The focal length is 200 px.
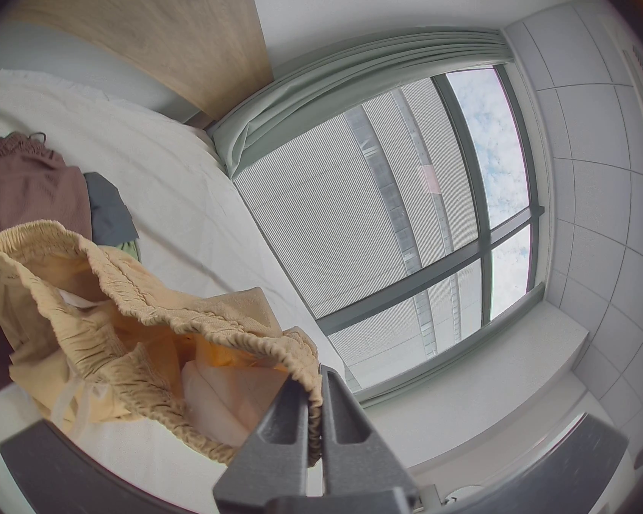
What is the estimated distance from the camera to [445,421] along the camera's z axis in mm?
1255

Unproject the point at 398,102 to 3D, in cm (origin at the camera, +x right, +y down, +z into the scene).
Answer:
(50.3, -99.4, 103.2)

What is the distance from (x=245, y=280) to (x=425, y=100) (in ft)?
5.140

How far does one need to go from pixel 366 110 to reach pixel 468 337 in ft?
7.316

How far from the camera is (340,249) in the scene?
1349 millimetres

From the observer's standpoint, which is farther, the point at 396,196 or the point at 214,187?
the point at 396,196

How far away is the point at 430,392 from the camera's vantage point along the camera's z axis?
1.564m

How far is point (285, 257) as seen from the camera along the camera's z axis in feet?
4.264

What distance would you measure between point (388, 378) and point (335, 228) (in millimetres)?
1623

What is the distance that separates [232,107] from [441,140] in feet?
4.442

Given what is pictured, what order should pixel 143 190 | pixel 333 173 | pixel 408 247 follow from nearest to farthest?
1. pixel 143 190
2. pixel 333 173
3. pixel 408 247

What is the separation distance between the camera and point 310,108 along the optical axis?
0.884 metres

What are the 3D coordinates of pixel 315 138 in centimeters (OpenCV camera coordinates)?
(-2.7, -69.8, 105.7)

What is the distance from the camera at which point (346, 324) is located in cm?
145.7

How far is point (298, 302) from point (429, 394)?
5.447 ft

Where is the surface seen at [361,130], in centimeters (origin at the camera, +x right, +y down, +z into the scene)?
(24.9, -77.3, 107.7)

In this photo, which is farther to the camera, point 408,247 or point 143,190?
point 408,247

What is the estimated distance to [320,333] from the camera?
1369mm

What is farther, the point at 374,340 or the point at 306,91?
the point at 374,340

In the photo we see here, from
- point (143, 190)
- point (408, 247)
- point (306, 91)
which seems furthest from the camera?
point (408, 247)

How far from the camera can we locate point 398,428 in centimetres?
138.5

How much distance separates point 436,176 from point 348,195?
0.682 m

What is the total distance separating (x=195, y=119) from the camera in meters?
0.814
